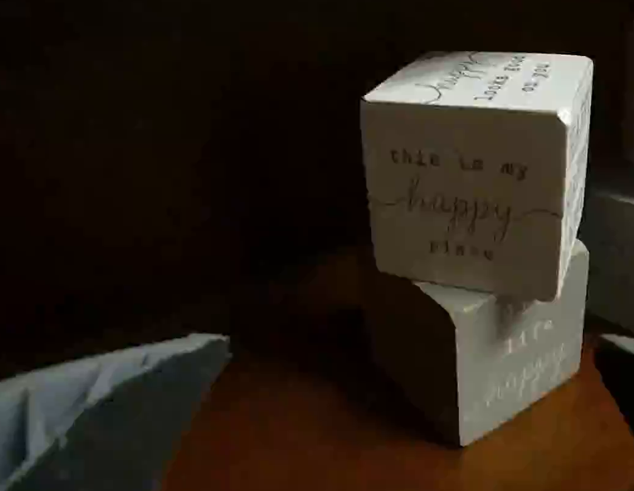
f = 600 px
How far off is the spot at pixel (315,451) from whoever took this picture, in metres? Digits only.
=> 0.272
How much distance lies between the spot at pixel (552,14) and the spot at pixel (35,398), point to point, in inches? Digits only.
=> 19.4
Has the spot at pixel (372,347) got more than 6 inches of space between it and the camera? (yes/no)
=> Yes
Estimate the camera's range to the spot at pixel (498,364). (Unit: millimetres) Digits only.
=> 244
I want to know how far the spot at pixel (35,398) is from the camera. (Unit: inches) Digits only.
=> 3.4
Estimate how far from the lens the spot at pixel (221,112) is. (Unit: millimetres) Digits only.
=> 402
